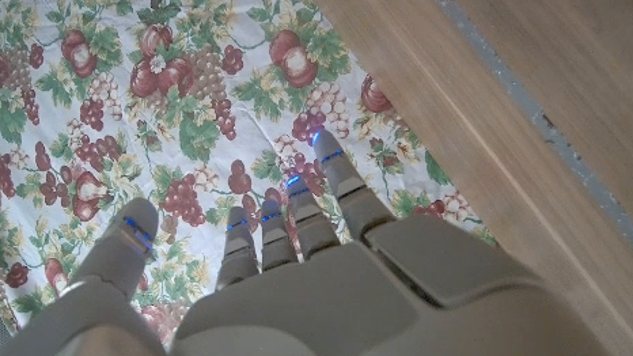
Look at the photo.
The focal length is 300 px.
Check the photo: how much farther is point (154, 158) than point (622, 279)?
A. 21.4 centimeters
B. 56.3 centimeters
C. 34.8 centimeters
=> A.
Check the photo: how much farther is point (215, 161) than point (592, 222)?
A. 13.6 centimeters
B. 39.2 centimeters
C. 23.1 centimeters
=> C.
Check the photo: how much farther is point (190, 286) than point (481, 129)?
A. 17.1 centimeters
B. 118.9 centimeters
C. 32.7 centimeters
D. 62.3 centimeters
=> A.
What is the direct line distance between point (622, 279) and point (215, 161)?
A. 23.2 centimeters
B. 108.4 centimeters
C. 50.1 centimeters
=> C.
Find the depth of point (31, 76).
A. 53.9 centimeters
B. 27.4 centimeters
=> A.
